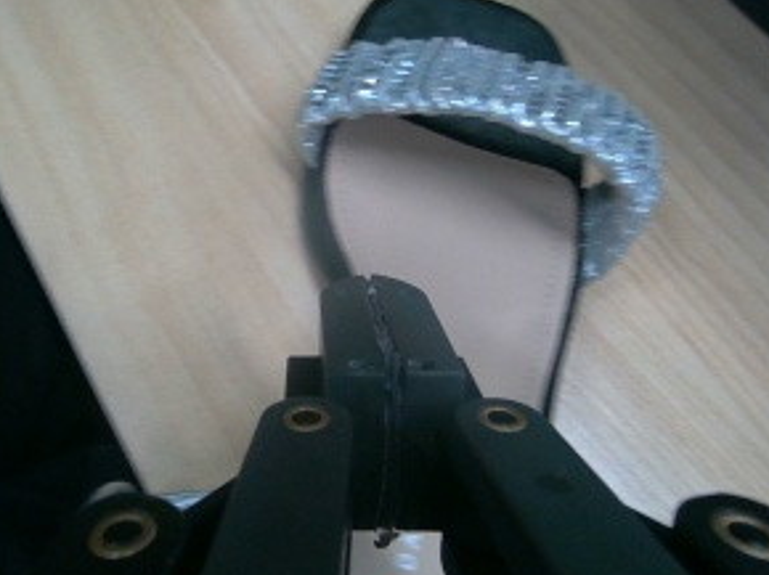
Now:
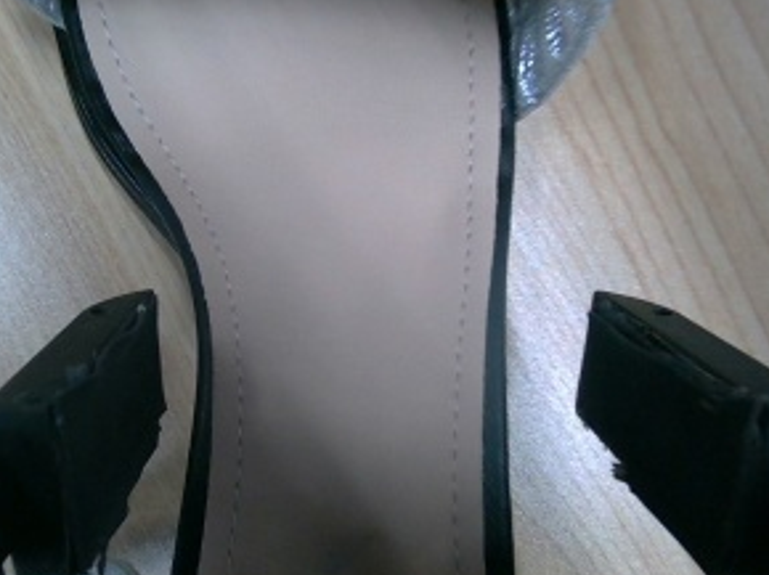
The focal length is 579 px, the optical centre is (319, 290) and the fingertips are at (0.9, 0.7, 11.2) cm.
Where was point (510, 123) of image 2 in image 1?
[575, 286]
